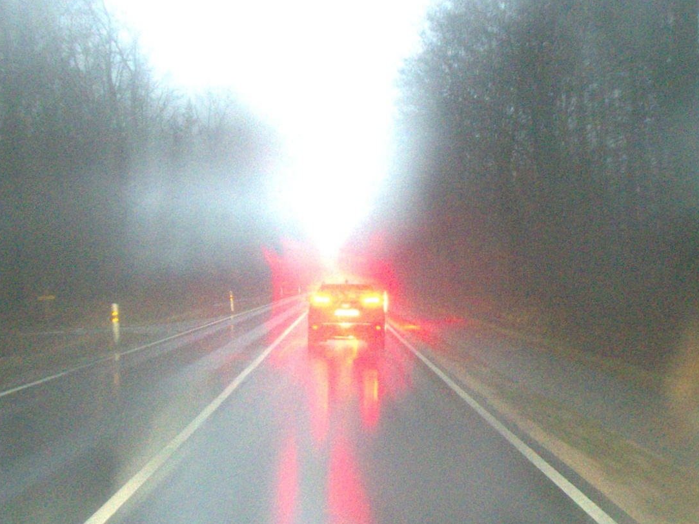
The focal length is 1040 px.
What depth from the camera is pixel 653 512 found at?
7283mm

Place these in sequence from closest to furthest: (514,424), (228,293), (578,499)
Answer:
(578,499), (514,424), (228,293)

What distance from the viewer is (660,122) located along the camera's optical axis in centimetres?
2328

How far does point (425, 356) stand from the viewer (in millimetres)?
22334

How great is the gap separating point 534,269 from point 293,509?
39583 mm

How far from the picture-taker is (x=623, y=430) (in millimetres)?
11552

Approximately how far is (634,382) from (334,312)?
6.72 metres

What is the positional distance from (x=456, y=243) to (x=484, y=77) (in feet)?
176

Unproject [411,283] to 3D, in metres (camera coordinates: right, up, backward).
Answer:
(1.33, -0.45, -22.46)

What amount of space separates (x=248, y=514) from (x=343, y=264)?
15615mm

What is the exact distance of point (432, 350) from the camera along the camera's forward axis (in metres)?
24.8

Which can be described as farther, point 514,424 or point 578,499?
point 514,424

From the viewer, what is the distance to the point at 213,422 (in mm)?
12282

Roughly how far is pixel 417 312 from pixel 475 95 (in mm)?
4603

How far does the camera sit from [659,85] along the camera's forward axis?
2277cm

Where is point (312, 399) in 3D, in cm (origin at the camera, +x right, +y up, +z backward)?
(-79, -281, -2237)

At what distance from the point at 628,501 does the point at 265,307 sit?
50.4ft

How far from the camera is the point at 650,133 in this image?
23.7 meters

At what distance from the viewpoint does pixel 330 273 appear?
22.6 m

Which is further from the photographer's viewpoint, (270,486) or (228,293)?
(228,293)

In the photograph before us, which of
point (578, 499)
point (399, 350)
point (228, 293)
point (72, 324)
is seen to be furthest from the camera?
point (228, 293)

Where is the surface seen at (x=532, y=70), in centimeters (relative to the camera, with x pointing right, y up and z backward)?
(395, 394, -2245)

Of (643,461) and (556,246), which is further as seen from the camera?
(556,246)
